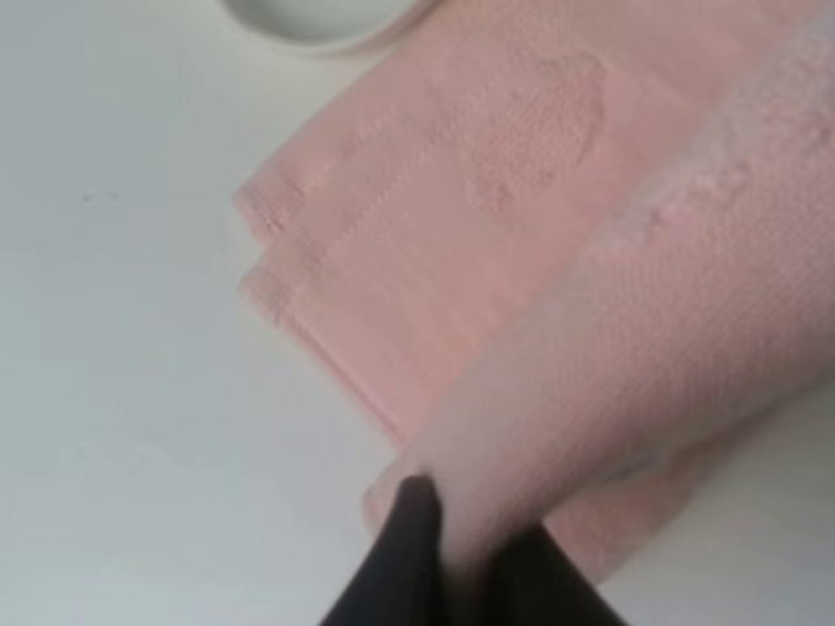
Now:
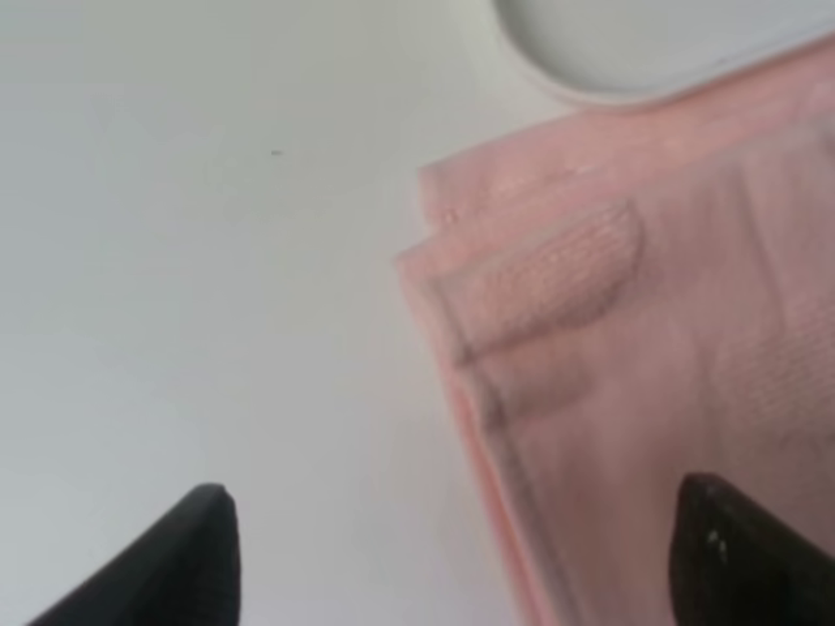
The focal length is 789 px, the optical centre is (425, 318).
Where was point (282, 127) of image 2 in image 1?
[104, 198]
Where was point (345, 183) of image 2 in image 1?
[174, 230]
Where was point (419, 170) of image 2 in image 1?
[234, 194]
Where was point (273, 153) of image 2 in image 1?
[104, 225]
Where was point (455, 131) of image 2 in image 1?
[255, 147]
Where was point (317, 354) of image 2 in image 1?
[198, 393]
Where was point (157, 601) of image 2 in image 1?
on the gripper
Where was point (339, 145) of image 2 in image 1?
[158, 197]
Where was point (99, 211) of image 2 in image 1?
out of view
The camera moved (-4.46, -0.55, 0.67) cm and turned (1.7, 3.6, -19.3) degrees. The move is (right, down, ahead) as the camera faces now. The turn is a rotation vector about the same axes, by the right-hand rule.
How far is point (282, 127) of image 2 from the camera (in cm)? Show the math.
Match in image 1: (104, 198)
Lens distortion: small
Corrected for the turn = (104, 198) rotated by (-1.7, -3.6, 19.3) degrees = (103, 109)
Parallax in x = 103 − 282 = -179 px
Pixels from centre = 103 − 425 = -322 px
Depth = (focal length × move right − pixels from centre × move ahead) / parallax = (789 × (-4.46) − (-322) × 0.67) / (-179) = (-3518.94 − (-215.74)) / (-179) = -3303.2 / (-179) = 18.5 cm
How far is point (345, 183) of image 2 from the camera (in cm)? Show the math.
Match in image 1: (174, 230)
Lens distortion: small
Corrected for the turn = (174, 230) rotated by (-1.7, -3.6, 19.3) degrees = (161, 164)
Parallax in x = 161 − 345 = -184 px
Pixels from centre = 161 − 425 = -264 px
Depth = (focal length × move right − pixels from centre × move ahead) / parallax = (789 × (-4.46) − (-264) × 0.67) / (-184) = (-3518.94 − (-176.88)) / (-184) = -3342.06 / (-184) = 18.2 cm
